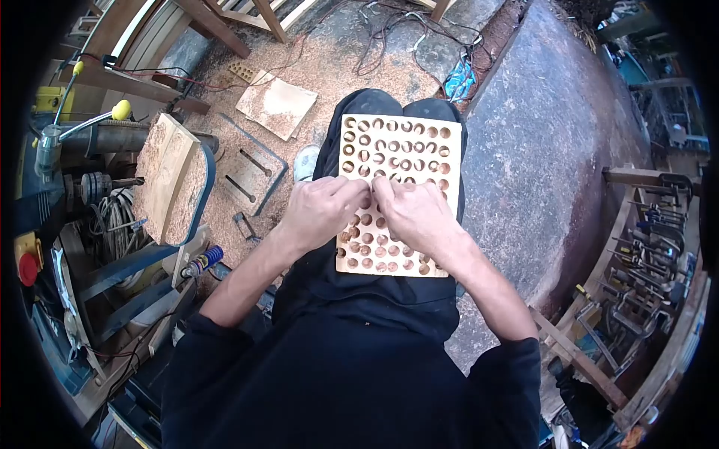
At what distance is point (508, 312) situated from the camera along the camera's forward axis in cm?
26.3

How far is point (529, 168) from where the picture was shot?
75.2 centimetres

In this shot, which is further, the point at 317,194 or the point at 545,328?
the point at 545,328

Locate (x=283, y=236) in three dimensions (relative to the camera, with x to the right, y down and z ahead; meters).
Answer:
(-0.106, 0.022, 0.275)

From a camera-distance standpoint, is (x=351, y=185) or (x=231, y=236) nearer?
(x=351, y=185)

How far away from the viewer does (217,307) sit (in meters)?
0.262

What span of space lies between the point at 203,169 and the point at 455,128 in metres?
0.444

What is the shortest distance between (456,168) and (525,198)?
0.687 meters

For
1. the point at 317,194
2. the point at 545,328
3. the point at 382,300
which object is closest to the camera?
the point at 317,194

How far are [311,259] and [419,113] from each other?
0.284 meters

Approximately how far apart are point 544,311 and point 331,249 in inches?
46.90

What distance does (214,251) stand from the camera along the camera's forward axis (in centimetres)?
77.2

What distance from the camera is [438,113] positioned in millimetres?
319

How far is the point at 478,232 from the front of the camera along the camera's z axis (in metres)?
0.798

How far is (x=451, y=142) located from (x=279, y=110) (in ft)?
2.077

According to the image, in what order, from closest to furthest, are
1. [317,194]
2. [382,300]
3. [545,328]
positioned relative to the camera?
1. [317,194]
2. [382,300]
3. [545,328]

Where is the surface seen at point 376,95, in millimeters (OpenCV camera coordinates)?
(12, -193, 324)

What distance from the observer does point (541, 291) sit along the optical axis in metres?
0.830

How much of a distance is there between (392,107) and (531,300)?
1055mm

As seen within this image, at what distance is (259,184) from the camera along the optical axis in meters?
0.732

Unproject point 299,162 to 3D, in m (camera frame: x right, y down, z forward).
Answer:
(-0.227, -0.186, 0.726)

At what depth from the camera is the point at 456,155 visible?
0.999ft

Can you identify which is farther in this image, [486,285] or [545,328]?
[545,328]
